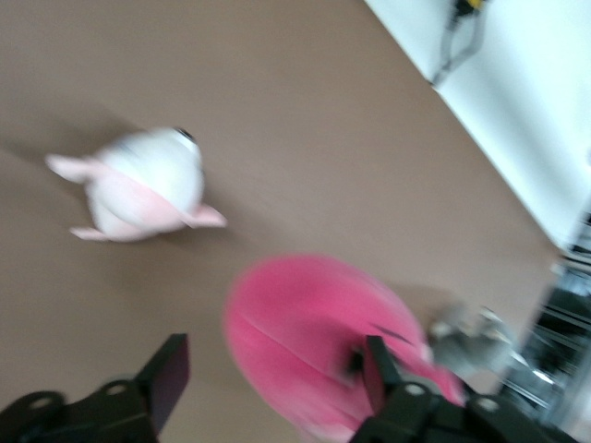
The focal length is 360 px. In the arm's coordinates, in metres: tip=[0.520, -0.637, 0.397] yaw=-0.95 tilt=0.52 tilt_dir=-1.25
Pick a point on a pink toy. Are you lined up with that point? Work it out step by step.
Pink toy: at (300, 311)
Going straight down, the gripper lands at: (268, 351)
Gap right in the image ≈ 0.016 m
Gap up in the image ≈ 0.018 m
Image right, in the arm's axes = (cos(yaw), sin(yaw)) = (cos(-0.95), sin(-0.95)) = (0.582, -0.813)
Image up, in the arm's axes = (-sin(yaw), cos(yaw)) = (0.813, 0.582)
Move = gap right × image right + gap up × image up = 0.016 × (0.582, -0.813) + 0.018 × (0.813, 0.582) = (0.024, -0.003) m
New position = tip + move = (0.520, -0.637) + (0.024, -0.003) = (0.544, -0.640) m
Length of the move = √(0.024² + (-0.003)²) = 0.024 m
Lined up (within 0.02 m)? 0.024 ≥ 0.02, so no
